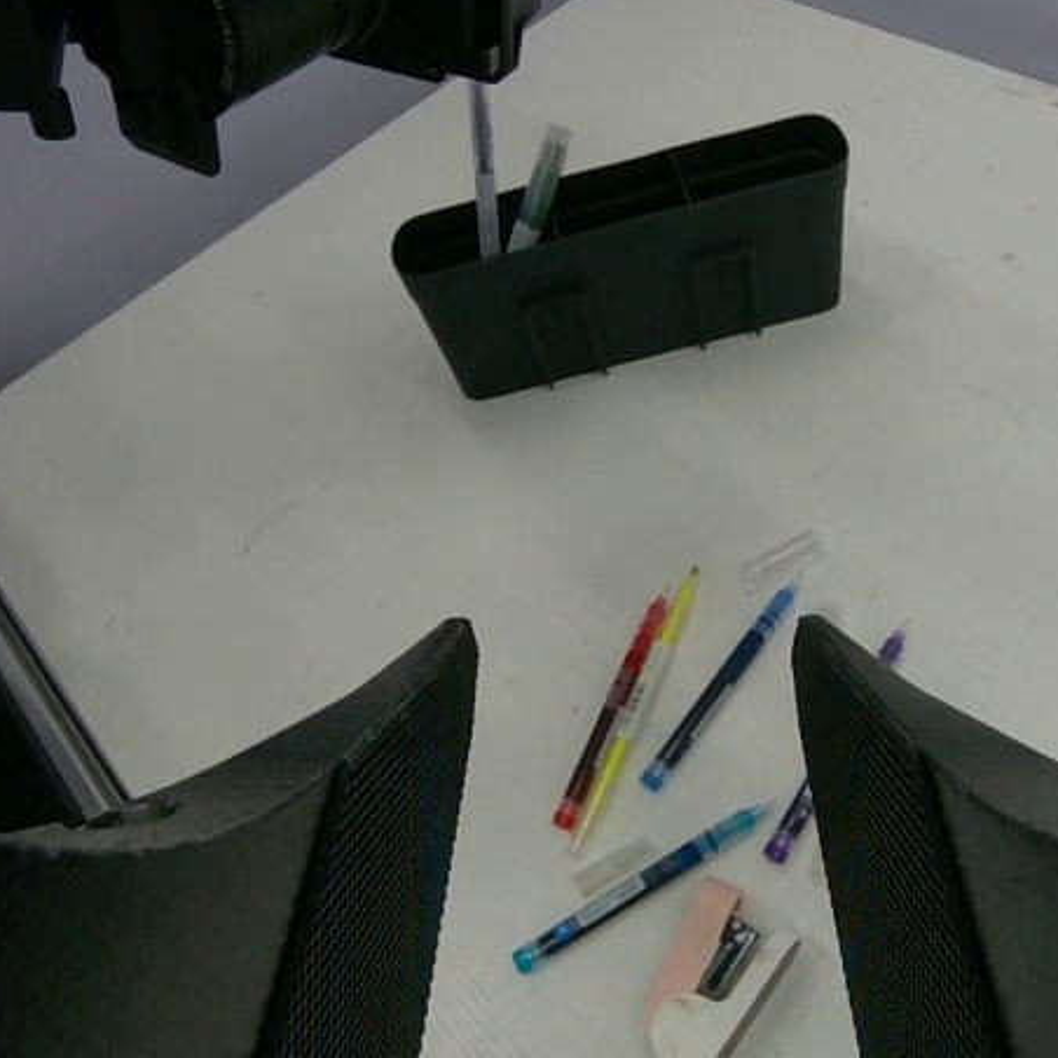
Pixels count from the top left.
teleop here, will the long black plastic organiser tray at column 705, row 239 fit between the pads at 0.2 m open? yes
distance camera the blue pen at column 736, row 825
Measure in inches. 14.9
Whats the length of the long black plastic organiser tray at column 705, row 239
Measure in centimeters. 22.5
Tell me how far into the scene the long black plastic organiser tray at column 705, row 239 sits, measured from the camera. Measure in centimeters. 47.6
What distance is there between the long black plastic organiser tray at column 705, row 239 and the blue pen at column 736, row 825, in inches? 11.3
